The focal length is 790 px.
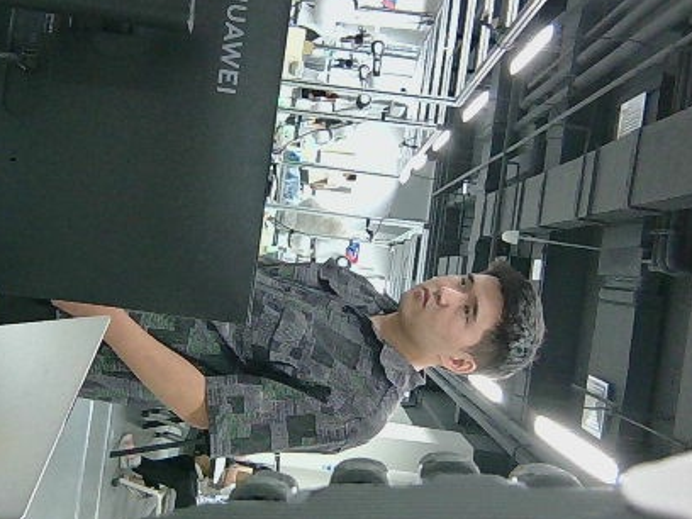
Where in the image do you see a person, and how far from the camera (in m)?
(324,341), 1.209 m

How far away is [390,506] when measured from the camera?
0.324 feet

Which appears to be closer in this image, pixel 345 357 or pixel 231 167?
pixel 231 167

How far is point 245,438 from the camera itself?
111.6cm

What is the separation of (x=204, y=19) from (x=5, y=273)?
1.055ft

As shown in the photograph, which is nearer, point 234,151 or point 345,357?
point 234,151

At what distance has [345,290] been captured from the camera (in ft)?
4.325

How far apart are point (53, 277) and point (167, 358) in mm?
361

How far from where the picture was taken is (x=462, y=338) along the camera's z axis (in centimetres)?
121.4

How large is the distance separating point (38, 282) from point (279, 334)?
0.473 m

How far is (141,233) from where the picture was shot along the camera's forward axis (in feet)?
2.500

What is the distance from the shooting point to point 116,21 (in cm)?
69.8

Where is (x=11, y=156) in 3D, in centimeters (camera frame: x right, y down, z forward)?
(-33.0, -10.1, 75.8)

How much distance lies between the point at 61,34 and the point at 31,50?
33 mm

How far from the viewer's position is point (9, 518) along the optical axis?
788mm

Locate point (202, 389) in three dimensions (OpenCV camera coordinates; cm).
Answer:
(-20.5, 18.6, 111.3)

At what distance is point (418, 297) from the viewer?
124.6 centimetres
